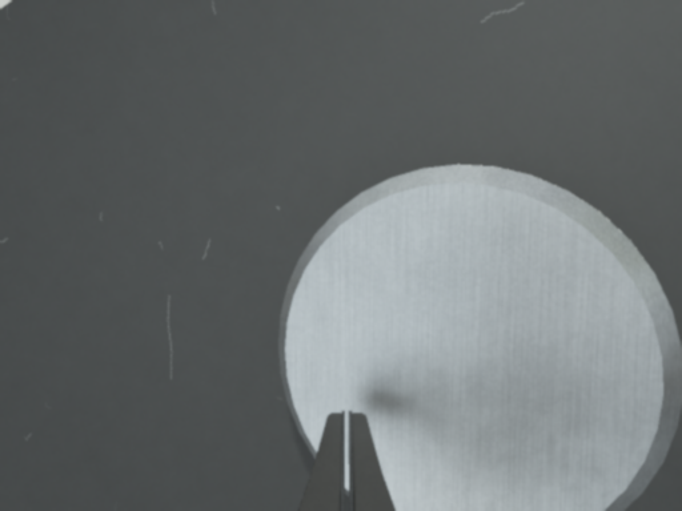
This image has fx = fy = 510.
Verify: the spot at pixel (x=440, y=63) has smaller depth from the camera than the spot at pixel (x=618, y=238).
No

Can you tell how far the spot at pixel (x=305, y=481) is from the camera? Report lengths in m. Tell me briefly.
The camera is separated from the spot at pixel (x=305, y=481) by 0.16 metres.

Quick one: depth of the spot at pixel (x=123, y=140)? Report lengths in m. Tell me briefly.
Measured from the camera, the spot at pixel (x=123, y=140) is 0.18 metres away.

